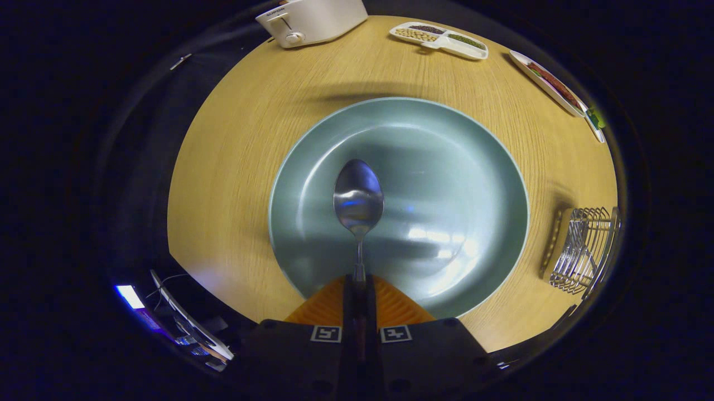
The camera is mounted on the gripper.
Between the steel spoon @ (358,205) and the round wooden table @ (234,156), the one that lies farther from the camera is the round wooden table.
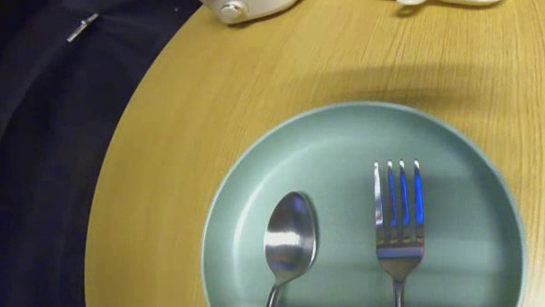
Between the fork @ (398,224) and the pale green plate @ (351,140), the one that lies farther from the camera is the pale green plate.
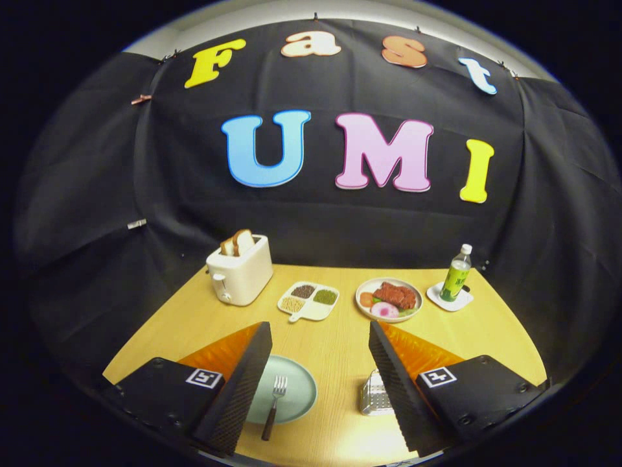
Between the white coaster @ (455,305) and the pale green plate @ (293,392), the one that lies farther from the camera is the white coaster.
